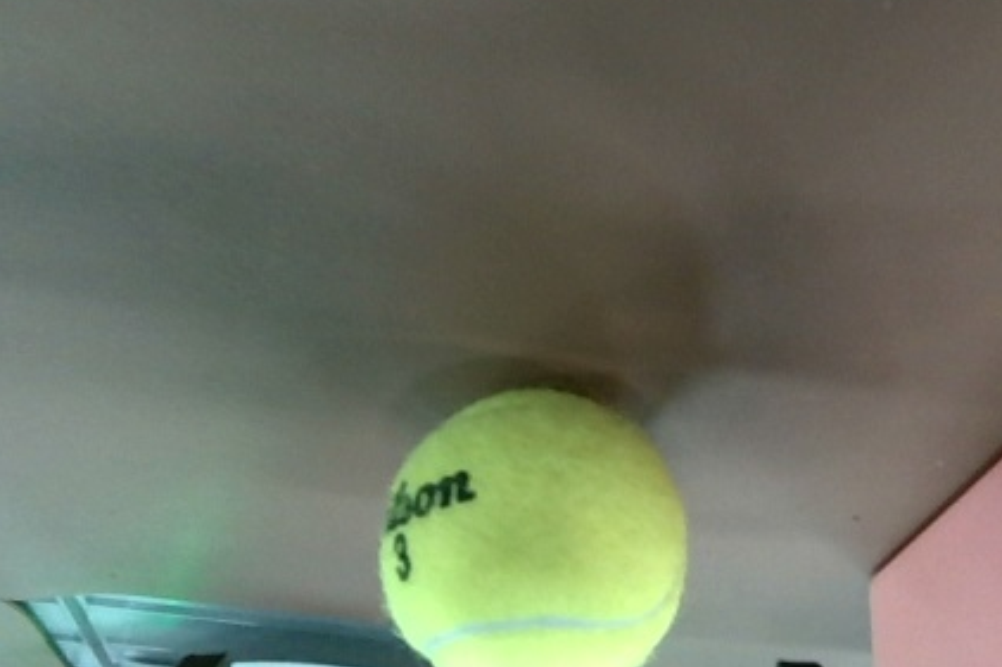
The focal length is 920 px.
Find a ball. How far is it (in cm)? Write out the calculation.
Location: (533, 544)
Opposite edges: (425, 438), (647, 660)
Size in pixels = sqrt((647 - 425)^2 + (660 - 438)^2) = 314 px
Physical size ≈ 6.5 cm
Depth = focal length * physical size / size in pixels = 920 * 6.5 / 314 = 19.0 cm
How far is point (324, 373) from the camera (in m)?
0.209
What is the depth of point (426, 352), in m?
0.202
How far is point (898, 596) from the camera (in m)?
0.257
